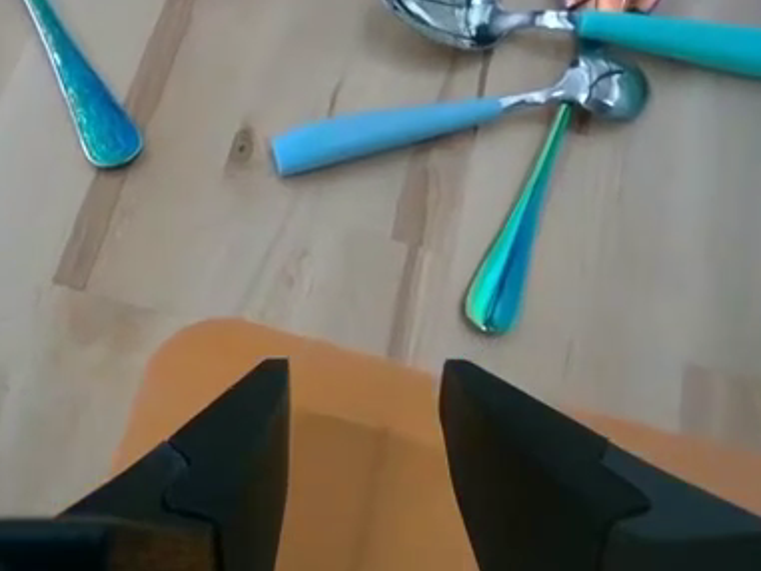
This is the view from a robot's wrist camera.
**Question:** If you listed the objects in the order a Hebrew reader scans a line, which comes last, the blue handle at column 332, row 140 or the teal-blue handle at column 750, row 50?
A. the teal-blue handle
B. the blue handle
**Answer:** B

**Question:** On a round trip from its current spot to the teal-blue handle at column 750, row 50 and back, does the gripper's outbound leg head left in the camera view?
A. yes
B. no
**Answer:** B

**Question:** If this picture were rotated 90 degrees clockwise, which of the teal-blue handle at column 750, row 50 or the blue handle at column 332, row 140 would be further left?
A. the teal-blue handle
B. the blue handle
**Answer:** B

**Question:** Once the picture is rotated 180 degrees, which would have the larger top-origin y pixel value, the blue handle at column 332, row 140 or the teal-blue handle at column 750, row 50?
A. the teal-blue handle
B. the blue handle
**Answer:** A

